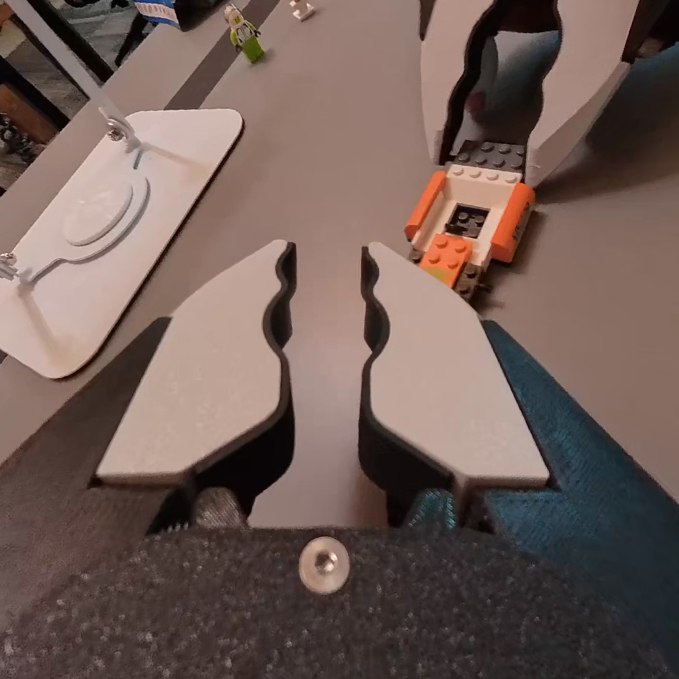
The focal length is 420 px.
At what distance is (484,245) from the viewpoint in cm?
17.4

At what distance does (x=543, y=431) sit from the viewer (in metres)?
0.074

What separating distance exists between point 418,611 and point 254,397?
4.0 centimetres

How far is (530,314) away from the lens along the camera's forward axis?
16.9cm

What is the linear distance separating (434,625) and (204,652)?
2.4cm

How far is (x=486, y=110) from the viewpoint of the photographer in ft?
0.706

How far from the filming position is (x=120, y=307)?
10.12 inches

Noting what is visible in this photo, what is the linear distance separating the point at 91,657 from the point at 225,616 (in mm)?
13

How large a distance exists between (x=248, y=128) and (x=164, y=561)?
0.305 metres

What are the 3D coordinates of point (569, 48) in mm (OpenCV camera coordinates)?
(87, -111, 145)

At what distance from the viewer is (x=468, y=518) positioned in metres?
0.069

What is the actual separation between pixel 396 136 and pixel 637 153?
119mm

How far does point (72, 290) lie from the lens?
0.927 ft

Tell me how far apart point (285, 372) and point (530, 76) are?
0.232 m

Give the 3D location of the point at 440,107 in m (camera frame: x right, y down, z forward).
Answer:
(0.047, -0.107, 0.179)

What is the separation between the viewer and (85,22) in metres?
2.870

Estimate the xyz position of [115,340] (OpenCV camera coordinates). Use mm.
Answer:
(-135, -2, 253)

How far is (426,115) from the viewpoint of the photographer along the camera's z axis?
0.185 metres
